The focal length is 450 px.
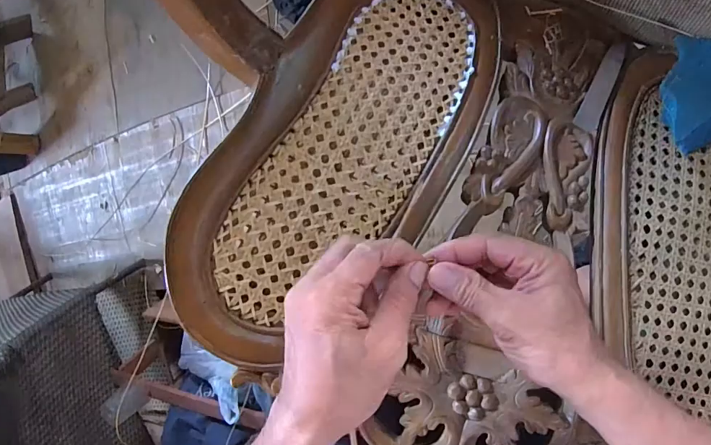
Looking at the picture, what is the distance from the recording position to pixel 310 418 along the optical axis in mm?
244

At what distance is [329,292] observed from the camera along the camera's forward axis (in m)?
0.25

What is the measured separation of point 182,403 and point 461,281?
2.411 feet

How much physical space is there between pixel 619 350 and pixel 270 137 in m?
0.37

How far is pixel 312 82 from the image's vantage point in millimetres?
390

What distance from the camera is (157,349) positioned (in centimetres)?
95.2

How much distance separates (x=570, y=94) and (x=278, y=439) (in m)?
0.41

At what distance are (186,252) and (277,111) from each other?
142 mm

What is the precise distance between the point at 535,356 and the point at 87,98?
3.616 ft

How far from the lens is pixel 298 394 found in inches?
9.90

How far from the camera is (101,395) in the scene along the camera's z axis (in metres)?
0.80

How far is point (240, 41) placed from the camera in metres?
0.34

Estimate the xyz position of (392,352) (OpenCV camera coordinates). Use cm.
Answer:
(2.1, 7.8, 25.9)

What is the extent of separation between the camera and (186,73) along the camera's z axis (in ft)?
2.75

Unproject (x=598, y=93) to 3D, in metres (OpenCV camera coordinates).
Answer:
(0.244, -0.143, 0.399)

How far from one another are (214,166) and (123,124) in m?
0.72

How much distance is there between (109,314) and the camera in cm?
109.2

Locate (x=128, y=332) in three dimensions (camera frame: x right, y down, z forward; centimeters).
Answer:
(-65.1, 28.2, 111.2)
